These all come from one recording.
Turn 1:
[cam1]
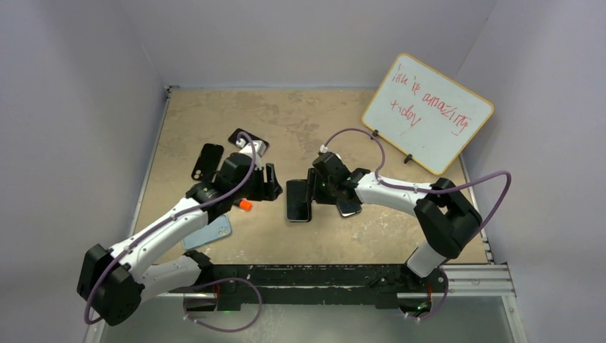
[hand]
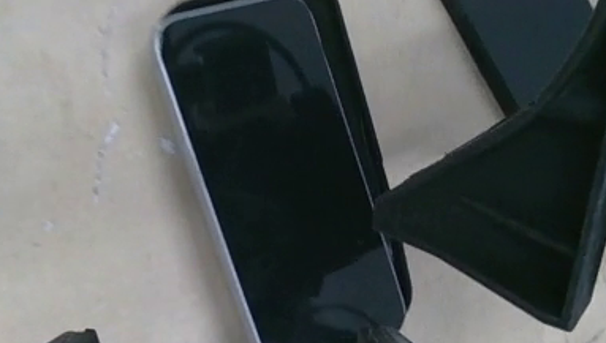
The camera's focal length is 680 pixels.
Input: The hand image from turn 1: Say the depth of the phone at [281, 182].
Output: 27.0 cm.
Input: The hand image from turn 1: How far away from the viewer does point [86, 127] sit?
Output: 24.7 cm.
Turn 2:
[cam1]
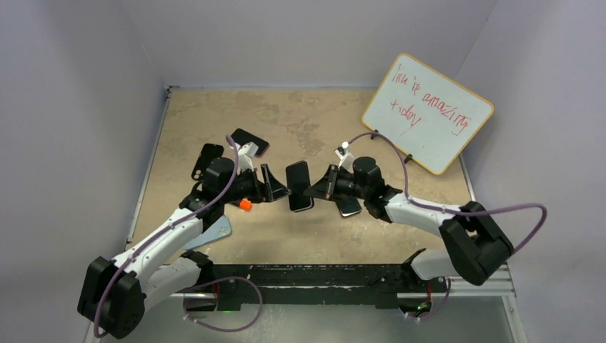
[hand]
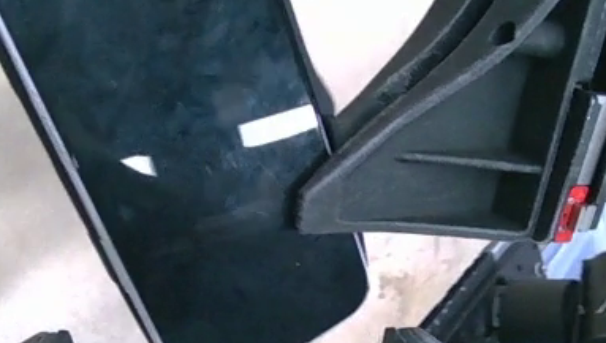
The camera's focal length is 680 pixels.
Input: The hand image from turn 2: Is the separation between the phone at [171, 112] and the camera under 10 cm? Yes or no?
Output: No.
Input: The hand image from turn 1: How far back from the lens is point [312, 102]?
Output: 27.6 cm.
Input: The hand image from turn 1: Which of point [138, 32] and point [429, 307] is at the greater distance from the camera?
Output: Point [429, 307].
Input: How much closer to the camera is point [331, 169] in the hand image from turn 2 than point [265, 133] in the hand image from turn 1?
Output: 7.1 cm.
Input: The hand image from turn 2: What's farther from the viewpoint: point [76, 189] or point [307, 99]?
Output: Point [307, 99].
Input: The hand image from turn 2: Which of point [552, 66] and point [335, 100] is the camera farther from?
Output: Point [335, 100].
